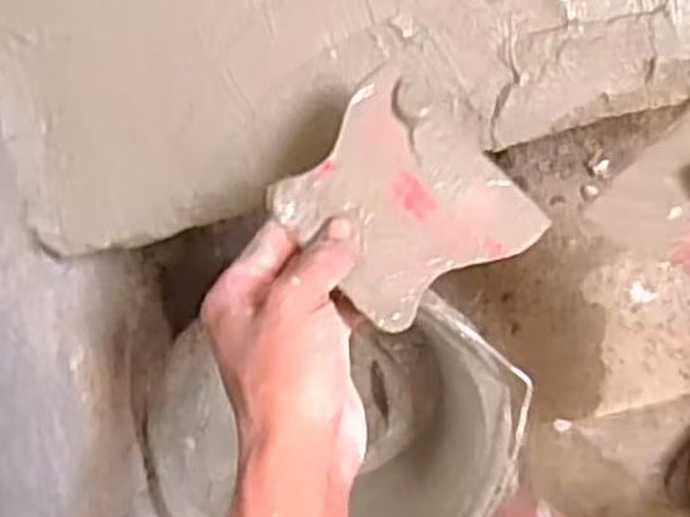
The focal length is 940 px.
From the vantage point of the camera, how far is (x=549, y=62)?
1.840ft

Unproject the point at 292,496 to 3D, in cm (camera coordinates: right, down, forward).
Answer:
(-2.1, 9.9, 40.1)

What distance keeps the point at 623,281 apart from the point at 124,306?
422mm

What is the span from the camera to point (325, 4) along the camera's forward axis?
56.3 cm

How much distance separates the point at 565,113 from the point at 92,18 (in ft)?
0.97

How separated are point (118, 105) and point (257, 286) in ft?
0.62

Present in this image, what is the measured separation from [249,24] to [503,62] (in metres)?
0.16

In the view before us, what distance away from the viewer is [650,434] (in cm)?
109.1

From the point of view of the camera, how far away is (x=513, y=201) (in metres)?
0.50

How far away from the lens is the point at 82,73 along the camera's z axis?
1.890ft

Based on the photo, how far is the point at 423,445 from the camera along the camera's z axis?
0.80 m

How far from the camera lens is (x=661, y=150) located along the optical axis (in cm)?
55.0

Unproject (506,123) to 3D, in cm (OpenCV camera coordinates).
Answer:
(10.1, -8.4, 57.2)

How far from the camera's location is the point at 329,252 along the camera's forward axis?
0.46 m

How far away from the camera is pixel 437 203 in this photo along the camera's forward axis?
1.605 feet

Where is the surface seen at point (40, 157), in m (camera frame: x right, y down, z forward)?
(-0.188, -0.064, 0.590)

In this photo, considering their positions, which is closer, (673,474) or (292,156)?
(292,156)

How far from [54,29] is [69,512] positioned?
29.0 centimetres

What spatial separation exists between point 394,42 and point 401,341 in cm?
29.6
